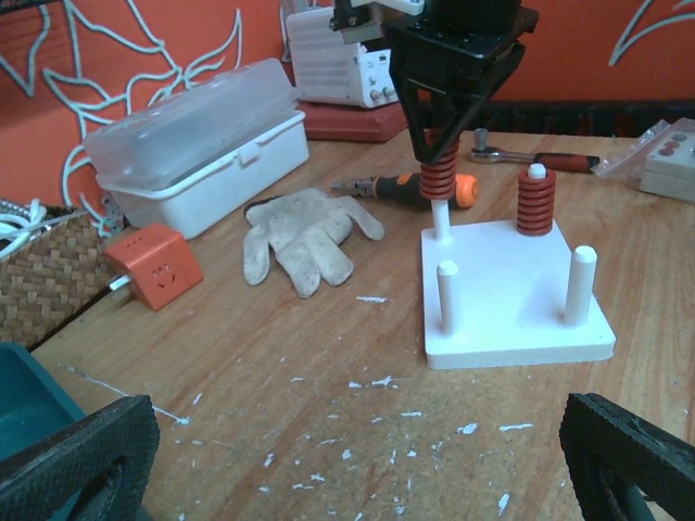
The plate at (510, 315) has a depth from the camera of 0.298 meters.
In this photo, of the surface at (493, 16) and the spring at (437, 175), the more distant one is the spring at (437, 175).
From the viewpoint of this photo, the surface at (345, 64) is 0.643 meters away.
